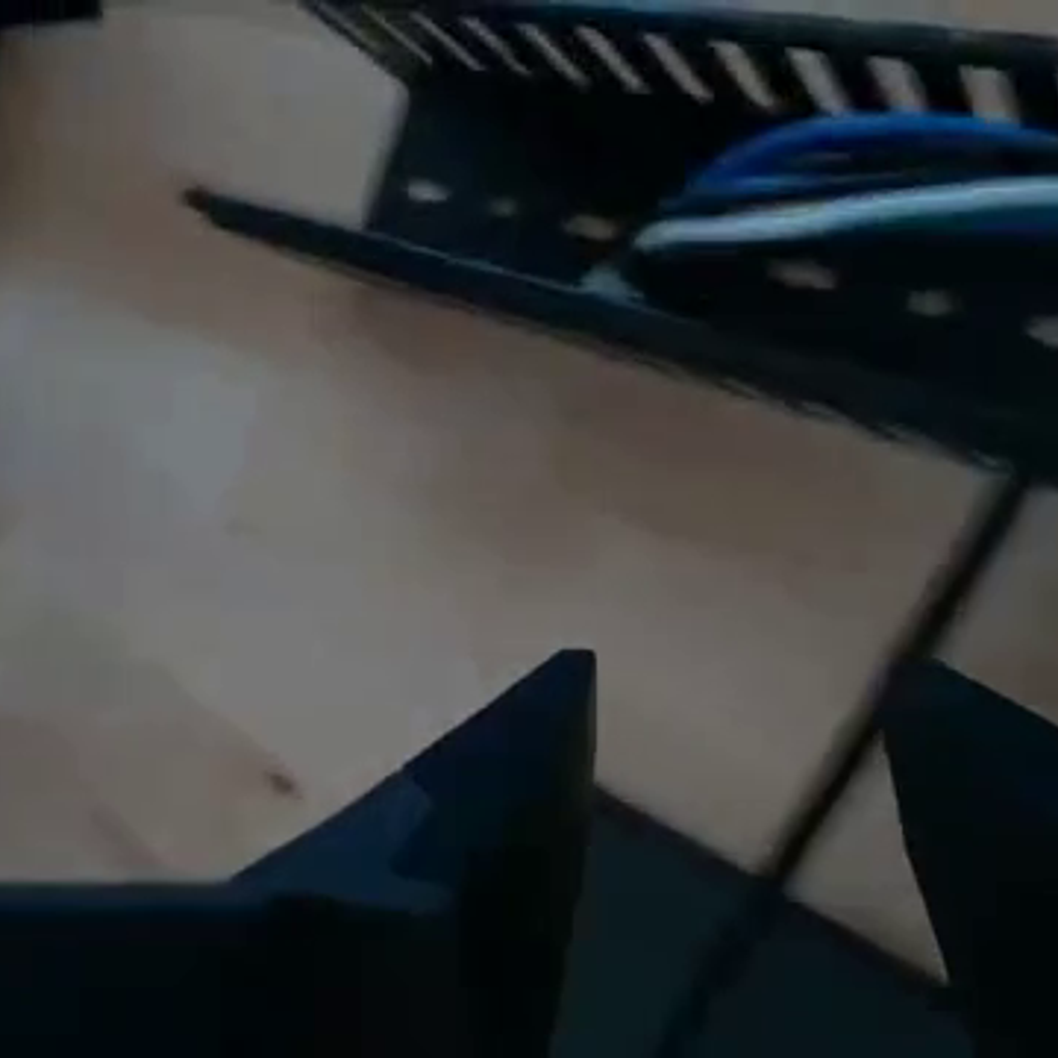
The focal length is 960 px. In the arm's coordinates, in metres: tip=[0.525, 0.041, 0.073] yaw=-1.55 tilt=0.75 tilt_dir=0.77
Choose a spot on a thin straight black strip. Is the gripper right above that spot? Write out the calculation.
Thin straight black strip: pixel (980, 545)
Where the gripper would land: (909, 692)
Gap right in the picture ≈ 0.013 m
Gap up in the picture ≈ 0.024 m
Picture right, in the arm's axes = (cos(yaw), sin(yaw)) = (cos(-1.55), sin(-1.55)) = (0.021, -1.000)
Picture up, in the arm's axes = (-sin(yaw), cos(yaw)) = (1.000, 0.021)
Move = gap right × picture right + gap up × picture up = 0.013 × (0.021, -1.000) + 0.024 × (1.000, 0.021) = (0.024, -0.012) m
Goal = tip + move = (0.525, 0.041) + (0.024, -0.012) = (0.549, 0.029) m
Length of the move = √(0.024² + (-0.012)²) = 0.027 m
Lined up (within 0.02 m)? 0.027 ≥ 0.02, so no
